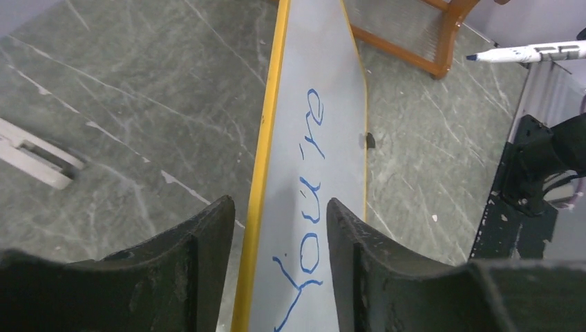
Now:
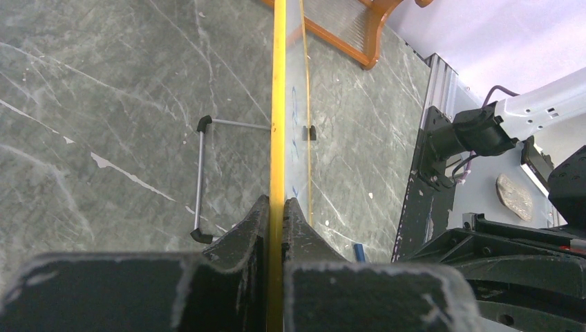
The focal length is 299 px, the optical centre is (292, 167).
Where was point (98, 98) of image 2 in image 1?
[170, 124]
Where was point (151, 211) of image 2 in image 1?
hidden
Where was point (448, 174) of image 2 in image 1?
[549, 197]
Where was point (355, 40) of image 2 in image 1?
[425, 49]
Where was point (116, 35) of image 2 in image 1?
[188, 69]
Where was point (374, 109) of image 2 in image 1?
[445, 122]
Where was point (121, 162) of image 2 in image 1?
[184, 178]
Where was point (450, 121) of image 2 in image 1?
[552, 132]
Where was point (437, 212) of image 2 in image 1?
[527, 242]
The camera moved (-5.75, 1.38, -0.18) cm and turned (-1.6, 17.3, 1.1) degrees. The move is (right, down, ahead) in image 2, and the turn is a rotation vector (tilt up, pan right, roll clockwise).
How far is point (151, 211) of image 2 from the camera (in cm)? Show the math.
Same point in image 1: hidden, so can't triangulate
Depth by eye ≈ 32.6 cm
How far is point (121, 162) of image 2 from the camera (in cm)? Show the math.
Same point in image 1: (184, 178)
Lens distortion: small
Corrected for the turn = (184, 178) rotated by (1.6, -17.3, -1.1) degrees = (66, 174)
Shift in x = 66 - 121 = -55 px
Pixels from centre = 66 - 292 = -226 px
Depth = (focal length · move right - pixels from centre · move ahead) / shift = (299 · (-5.75) - (-226) · (-0.18)) / (-55) = (-1719.25 - 40.68) / (-55) = -1759.93 / (-55) = 32.0 cm
